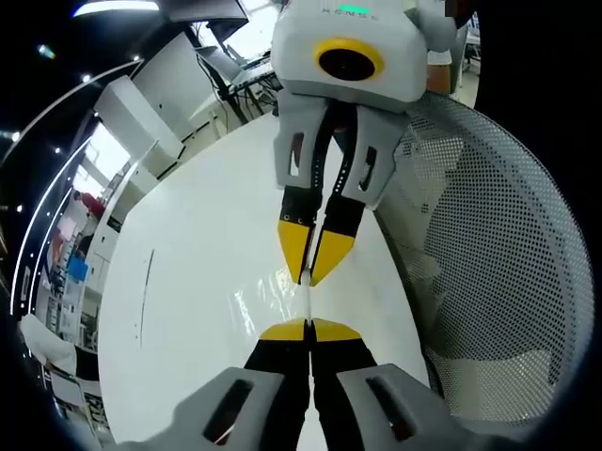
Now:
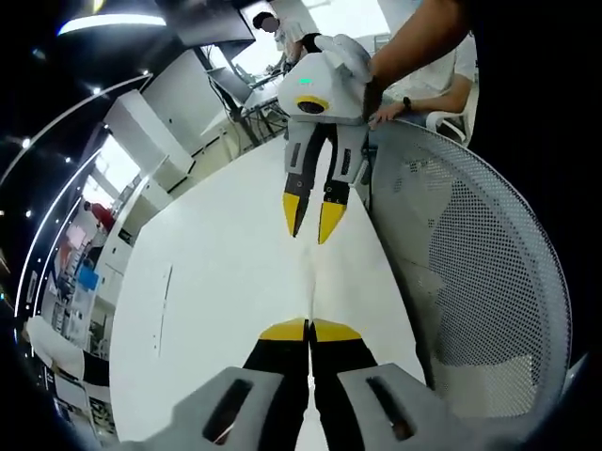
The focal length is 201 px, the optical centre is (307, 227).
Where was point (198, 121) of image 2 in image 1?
[188, 105]
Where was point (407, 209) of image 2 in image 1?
[410, 187]
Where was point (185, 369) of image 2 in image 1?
[169, 364]
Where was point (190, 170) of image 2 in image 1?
[180, 155]
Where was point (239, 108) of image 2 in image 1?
[227, 86]
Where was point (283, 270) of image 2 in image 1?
[269, 254]
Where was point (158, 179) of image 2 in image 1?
[148, 166]
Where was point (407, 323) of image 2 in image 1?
[410, 317]
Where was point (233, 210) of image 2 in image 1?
[218, 191]
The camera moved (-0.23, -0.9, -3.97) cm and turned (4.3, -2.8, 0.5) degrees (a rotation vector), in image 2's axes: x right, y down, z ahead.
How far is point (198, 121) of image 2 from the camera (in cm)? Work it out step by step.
In image 1: (188, 105)
Lens distortion: too large to triangulate
Estimated depth ≈ 370.6 cm
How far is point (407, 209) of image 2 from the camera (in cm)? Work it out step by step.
In image 1: (410, 187)
Lens distortion: too large to triangulate
Estimated depth ≈ 27.5 cm
